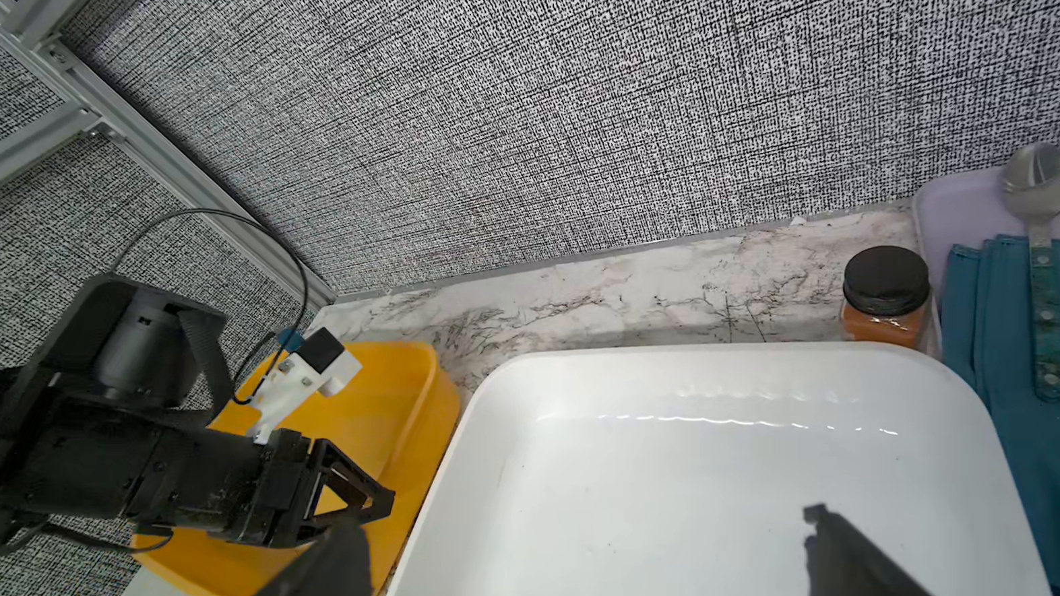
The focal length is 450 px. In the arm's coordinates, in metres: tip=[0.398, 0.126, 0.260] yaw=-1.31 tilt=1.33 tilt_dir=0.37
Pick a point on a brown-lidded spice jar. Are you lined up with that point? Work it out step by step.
Brown-lidded spice jar: at (885, 298)
Going straight down, the gripper lands: below the picture
Gap right in the picture ≈ 0.125 m
Gap up in the picture ≈ 0.156 m
Picture right, in the arm's axes = (cos(yaw), sin(yaw)) = (cos(-1.31), sin(-1.31)) = (0.258, -0.966)
Picture up, in the arm's axes = (-sin(yaw), cos(yaw)) = (0.966, 0.258)
Move = gap right × picture right + gap up × picture up = 0.125 × (0.258, -0.966) + 0.156 × (0.966, 0.258) = (0.183, -0.081) m
Goal = tip + move = (0.398, 0.126) + (0.183, -0.081) = (0.581, 0.045) m
Length of the move = √(0.183² + (-0.081)²) = 0.200 m
Lined up (within 0.02 m)? 0.200 ≥ 0.02, so no
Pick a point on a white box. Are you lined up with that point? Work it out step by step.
White box: at (725, 492)
Going straight down, the gripper lands: below the picture
Gap right in the picture ≈ 0.000 m
Gap up in the picture ≈ 0.120 m
Picture right, in the arm's axes = (cos(yaw), sin(yaw)) = (cos(-1.31), sin(-1.31)) = (0.258, -0.966)
Picture up, in the arm's axes = (-sin(yaw), cos(yaw)) = (0.966, 0.258)
Move = gap right × picture right + gap up × picture up = 0.000 × (0.258, -0.966) + 0.120 × (0.966, 0.258) = (0.116, 0.031) m
Goal = tip + move = (0.398, 0.126) + (0.116, 0.031) = (0.514, 0.157) m
Length of the move = √(0.116² + 0.031²) = 0.120 m
Lined up (within 0.02 m)? 0.120 ≥ 0.02, so no
